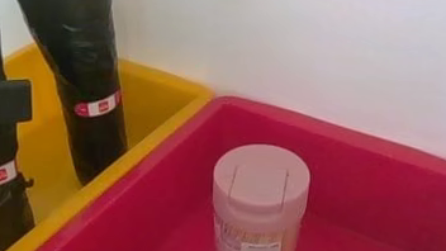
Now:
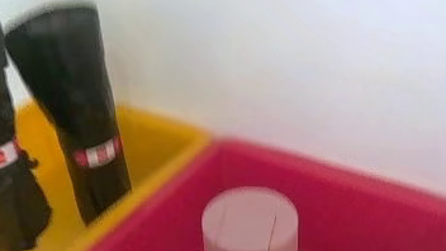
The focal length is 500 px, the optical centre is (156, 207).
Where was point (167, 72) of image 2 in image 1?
[171, 25]
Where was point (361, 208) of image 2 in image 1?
[365, 169]
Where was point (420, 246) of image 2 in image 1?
[420, 207]
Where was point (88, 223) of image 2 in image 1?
[81, 183]
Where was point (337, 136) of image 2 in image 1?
[345, 96]
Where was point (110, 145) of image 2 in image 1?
[112, 96]
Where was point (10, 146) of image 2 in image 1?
moved
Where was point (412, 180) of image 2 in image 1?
[416, 142]
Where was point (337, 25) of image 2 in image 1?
out of view
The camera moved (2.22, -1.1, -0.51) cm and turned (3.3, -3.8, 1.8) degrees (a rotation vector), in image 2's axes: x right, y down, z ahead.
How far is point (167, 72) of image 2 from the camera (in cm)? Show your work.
Same point in image 1: (171, 25)
Lens distortion: small
With the camera's turn undone = (171, 25) rotated by (-3.3, 3.8, -1.8) degrees = (199, 55)
Shift in x = 199 - 167 = 32 px
Pixels from centre = 199 - 156 = 43 px
Depth = (focal length × move right - pixels from centre × move ahead) / shift = (500 × 2.22 - 43 × (-0.51)) / 32 = (1110 - (-21.93)) / 32 = 1131.93 / 32 = 35.4 cm
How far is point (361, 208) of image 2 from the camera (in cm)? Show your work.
Same point in image 1: (365, 169)
Lens distortion: small
With the camera's turn undone = (365, 169) rotated by (-3.3, 3.8, -1.8) degrees = (403, 190)
Shift in x = 403 - 361 = 42 px
Pixels from centre = 403 - 156 = 247 px
Depth = (focal length × move right - pixels from centre × move ahead) / shift = (500 × 2.22 - 247 × (-0.51)) / 42 = (1110 - (-125.97)) / 42 = 1235.97 / 42 = 29.4 cm
